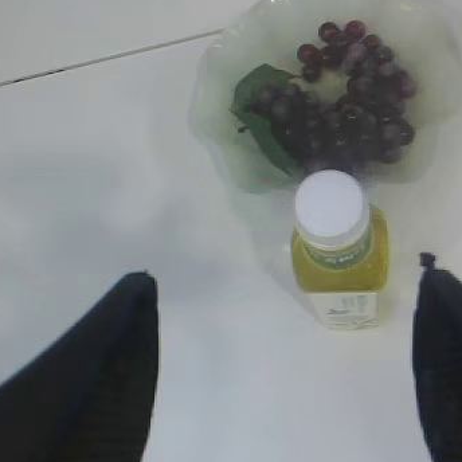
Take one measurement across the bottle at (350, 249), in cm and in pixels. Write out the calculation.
Real size ≈ 5.8 cm
Edge pixels: (292, 249), (388, 249)
Apparent size = 388 - 292 = 96 px
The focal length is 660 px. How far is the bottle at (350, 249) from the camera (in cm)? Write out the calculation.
Depth = focal length · real size / apparent size = 660 · 5.8 / 96 = 39.9 cm
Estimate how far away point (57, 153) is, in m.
0.634
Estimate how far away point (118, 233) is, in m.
0.586
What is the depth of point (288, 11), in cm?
60.5
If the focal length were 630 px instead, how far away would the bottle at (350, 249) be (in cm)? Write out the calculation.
Depth = focal length · real size / apparent size = 630 · 5.8 / 96 = 38.1 cm
